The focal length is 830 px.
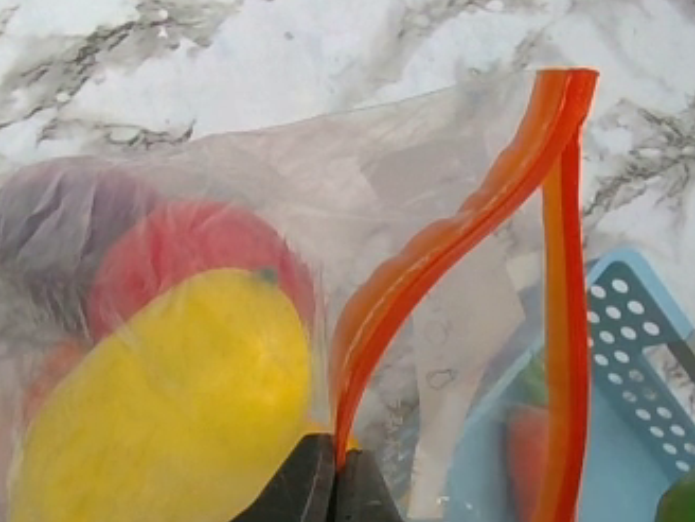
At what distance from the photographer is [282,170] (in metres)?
0.426

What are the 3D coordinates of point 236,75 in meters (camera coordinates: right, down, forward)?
(-0.055, -0.091, 0.428)

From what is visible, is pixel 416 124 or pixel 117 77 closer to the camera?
pixel 117 77

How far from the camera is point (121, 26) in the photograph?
16.02 inches

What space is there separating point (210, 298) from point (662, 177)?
0.414 m

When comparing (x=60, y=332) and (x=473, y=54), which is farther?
(x=473, y=54)

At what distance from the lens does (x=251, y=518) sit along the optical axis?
0.333 feet

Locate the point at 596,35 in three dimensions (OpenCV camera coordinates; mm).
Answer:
(158, -142, 542)

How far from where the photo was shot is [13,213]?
0.361m

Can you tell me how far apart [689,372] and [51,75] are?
0.345 m

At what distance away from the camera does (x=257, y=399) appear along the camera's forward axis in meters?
0.212

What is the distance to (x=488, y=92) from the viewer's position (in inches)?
19.51

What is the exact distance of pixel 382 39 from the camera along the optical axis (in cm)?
47.0

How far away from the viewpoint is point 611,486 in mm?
479

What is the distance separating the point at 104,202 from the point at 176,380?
17.4cm

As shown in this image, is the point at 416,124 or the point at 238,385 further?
the point at 416,124

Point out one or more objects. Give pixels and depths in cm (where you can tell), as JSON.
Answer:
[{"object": "zip-top bag", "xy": [384, 164], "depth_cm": 45.3}, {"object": "zipper", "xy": [554, 334]}]

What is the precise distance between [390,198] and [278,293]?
233mm
